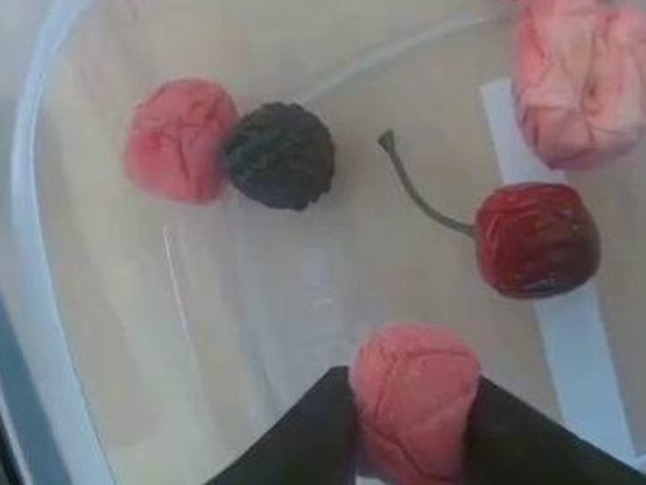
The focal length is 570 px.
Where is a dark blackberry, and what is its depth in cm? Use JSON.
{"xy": [281, 153], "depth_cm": 11.5}
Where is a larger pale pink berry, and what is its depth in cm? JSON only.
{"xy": [583, 69], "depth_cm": 8.9}
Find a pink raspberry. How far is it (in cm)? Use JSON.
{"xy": [413, 401], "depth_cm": 8.9}
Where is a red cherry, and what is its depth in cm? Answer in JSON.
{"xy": [536, 239], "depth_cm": 10.3}
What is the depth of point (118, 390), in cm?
17.7
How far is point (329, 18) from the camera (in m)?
0.134
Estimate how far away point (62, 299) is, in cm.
18.1
